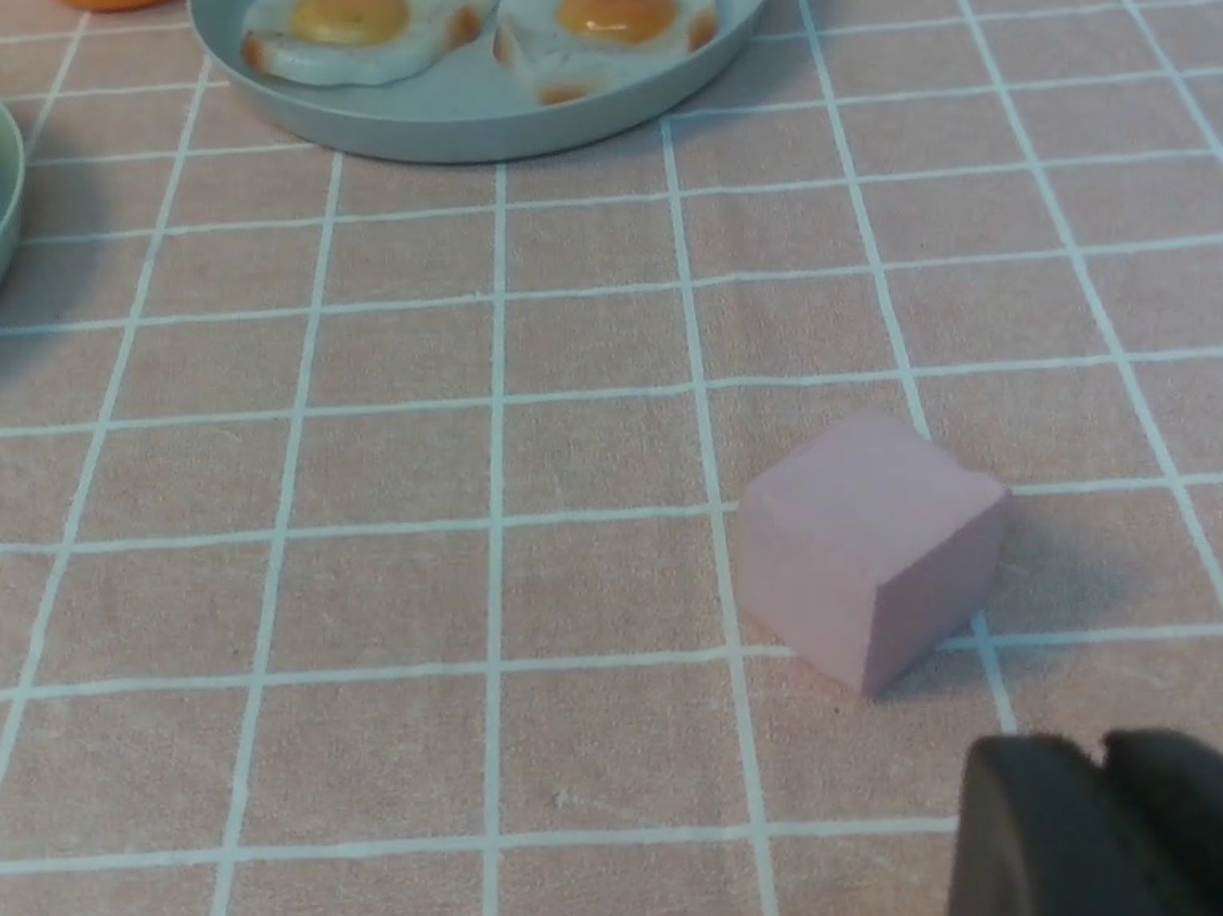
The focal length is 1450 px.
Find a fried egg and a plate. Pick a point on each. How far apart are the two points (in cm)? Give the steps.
Fried egg: pixel (355, 21), depth ≈ 46.5 cm
Plate: pixel (448, 117), depth ≈ 43.6 cm
Offset across the image ≈ 4.9 cm
Depth offset = 46.5 - 43.6 = 2.9 cm
Straight-line distance = sqrt(offset across the image^2 + depth offset^2) = sqrt(4.9^2 + 2.9^2) = 5.7 cm
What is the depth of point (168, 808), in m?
0.274
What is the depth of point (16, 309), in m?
0.390
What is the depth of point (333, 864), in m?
0.262
